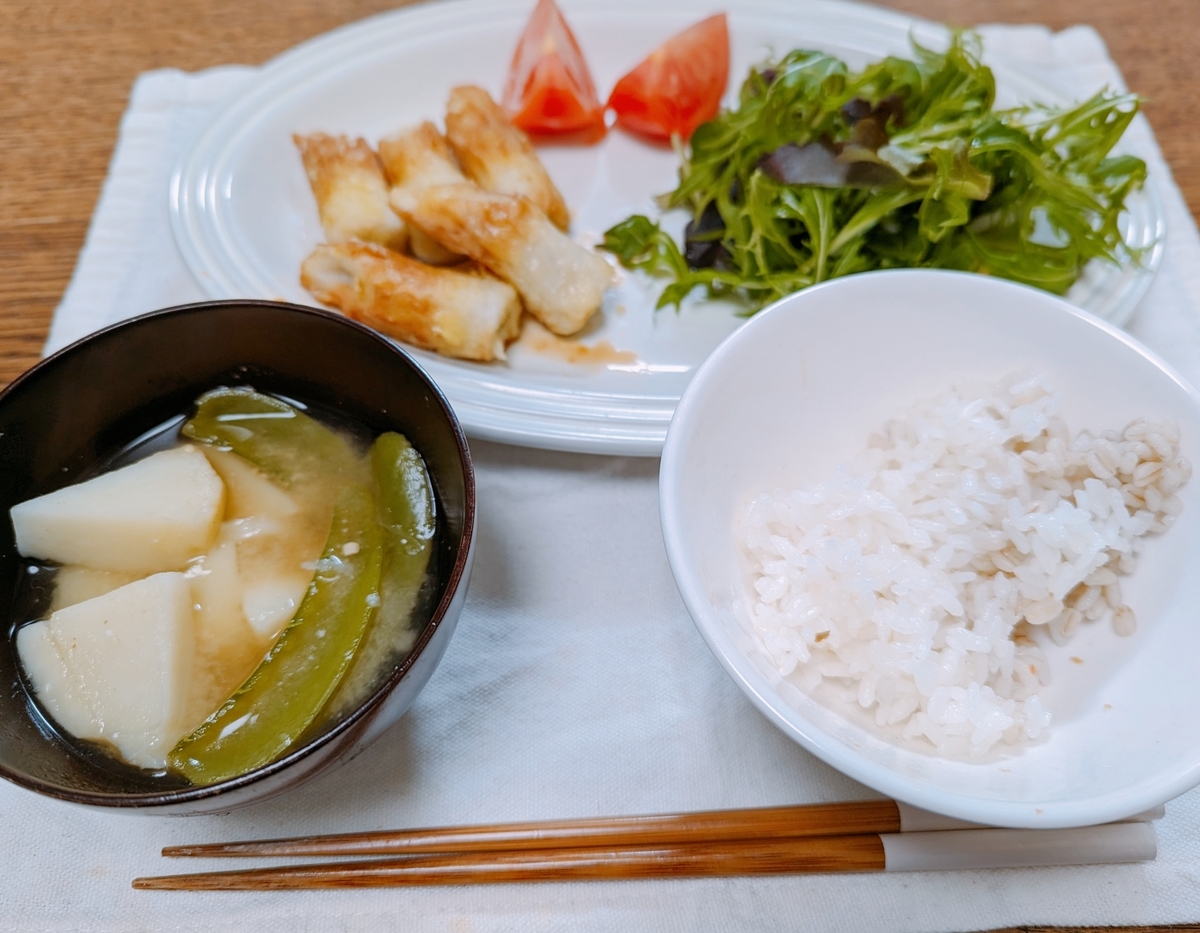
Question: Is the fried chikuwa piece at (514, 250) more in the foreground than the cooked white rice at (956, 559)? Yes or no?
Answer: no

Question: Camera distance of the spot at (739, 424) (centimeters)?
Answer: Estimated at 23 cm.

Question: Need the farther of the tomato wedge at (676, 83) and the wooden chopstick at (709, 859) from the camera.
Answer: The farther one is the tomato wedge.

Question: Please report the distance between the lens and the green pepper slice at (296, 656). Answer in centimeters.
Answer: Approximately 20 cm.

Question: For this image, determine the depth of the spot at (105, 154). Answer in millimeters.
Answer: Around 332 mm.

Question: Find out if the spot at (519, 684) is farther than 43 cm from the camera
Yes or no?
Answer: no

